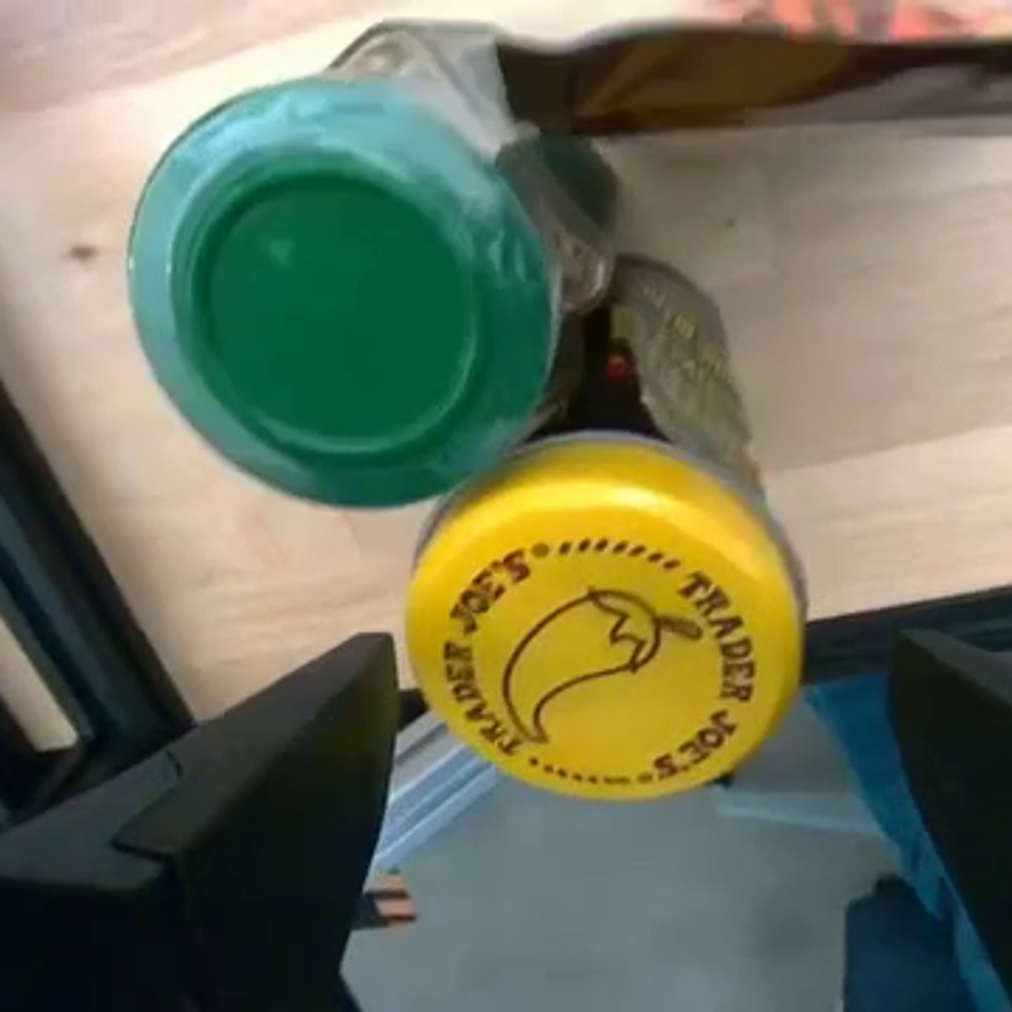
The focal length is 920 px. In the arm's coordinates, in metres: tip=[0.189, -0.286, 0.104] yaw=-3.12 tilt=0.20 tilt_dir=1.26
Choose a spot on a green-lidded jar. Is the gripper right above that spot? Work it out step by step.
Green-lidded jar: at (347, 290)
Where the gripper would land: (631, 675)
Error right in the picture ≈ -0.031 m
Error up in the picture ≈ 0.045 m
Picture right, in the arm's axes = (cos(yaw), sin(yaw)) = (cos(-3.12), sin(-3.12)) = (-1.000, -0.022)
Picture up, in the arm's axes = (-sin(yaw), cos(yaw)) = (0.022, -1.000)
Move = error right × picture right + error up × picture up = -0.031 × (-1.000, -0.022) + 0.045 × (0.022, -1.000) = (0.032, -0.044) m
Target = tip + move = (0.189, -0.286) + (0.032, -0.044) = (0.221, -0.330) m
Distance to move = √(0.032² + (-0.044)²) = 0.054 m
Lined up (within 0.02 m)? 0.054 ≥ 0.02, so no
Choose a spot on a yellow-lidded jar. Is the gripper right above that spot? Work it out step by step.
Yellow-lidded jar: at (602, 619)
Where the gripper would land: (631, 675)
Error right in the picture ≈ -0.004 m
Error up in the picture ≈ 0.010 m
Picture right, in the arm's axes = (cos(yaw), sin(yaw)) = (cos(-3.12), sin(-3.12)) = (-1.000, -0.022)
Picture up, in the arm's axes = (-sin(yaw), cos(yaw)) = (0.022, -1.000)
Move = error right × picture right + error up × picture up = -0.004 × (-1.000, -0.022) + 0.010 × (0.022, -1.000) = (0.004, -0.010) m
Target = tip + move = (0.189, -0.286) + (0.004, -0.010) = (0.193, -0.296) m
Distance to move = √(0.004² + (-0.010)²) = 0.011 m
Lined up (within 0.02 m)? 0.011 < 0.02, so yes
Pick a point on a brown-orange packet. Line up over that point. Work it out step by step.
Brown-orange packet: at (878, 57)
Where the gripper would land: (631, 675)
Error right in the picture ≈ 0.045 m
Error up in the picture ≈ 0.059 m
Picture right, in the arm's axes = (cos(yaw), sin(yaw)) = (cos(-3.12), sin(-3.12)) = (-1.000, -0.022)
Picture up, in the arm's axes = (-sin(yaw), cos(yaw)) = (0.022, -1.000)
Move = error right × picture right + error up × picture up = 0.045 × (-1.000, -0.022) + 0.059 × (0.022, -1.000) = (-0.044, -0.060) m
Target = tip + move = (0.189, -0.286) + (-0.044, -0.060) = (0.145, -0.346) m
Distance to move = √((-0.044)² + (-0.060)²) = 0.074 m
Already lined up (within 0.02 m)? 0.074 ≥ 0.02, so no
